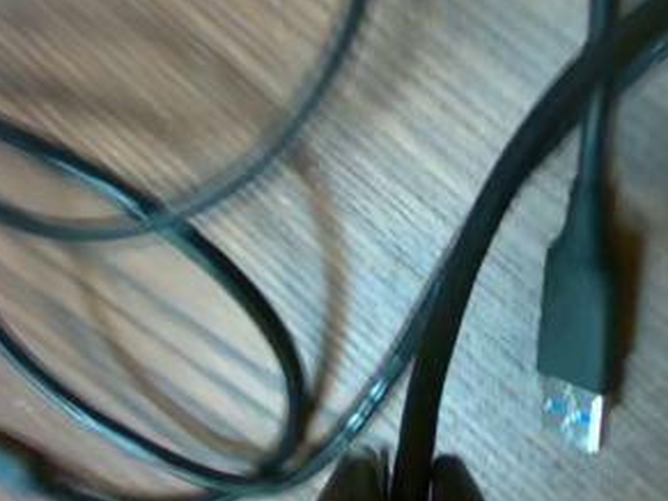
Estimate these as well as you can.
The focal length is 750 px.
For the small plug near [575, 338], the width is 1.2 cm.
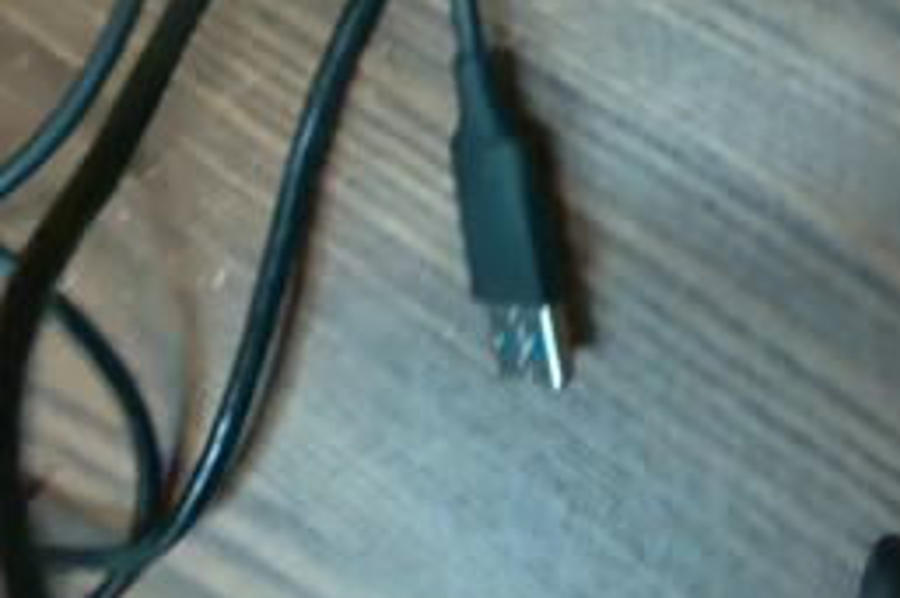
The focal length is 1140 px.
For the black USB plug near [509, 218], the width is 1.3 cm.
